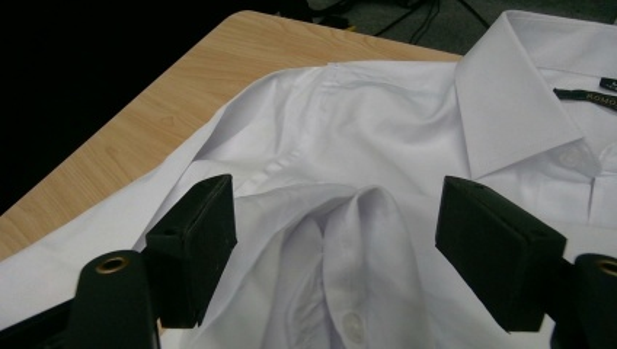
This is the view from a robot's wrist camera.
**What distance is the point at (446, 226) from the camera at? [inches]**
3.7 inches

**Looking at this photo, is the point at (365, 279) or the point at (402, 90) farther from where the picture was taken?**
the point at (402, 90)

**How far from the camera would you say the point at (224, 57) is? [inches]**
13.9 inches

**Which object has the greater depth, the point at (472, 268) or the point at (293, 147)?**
the point at (293, 147)

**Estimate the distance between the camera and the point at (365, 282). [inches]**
4.9 inches

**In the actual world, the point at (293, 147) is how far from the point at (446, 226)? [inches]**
6.4 inches

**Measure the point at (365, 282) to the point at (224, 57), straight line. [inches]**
12.2 inches

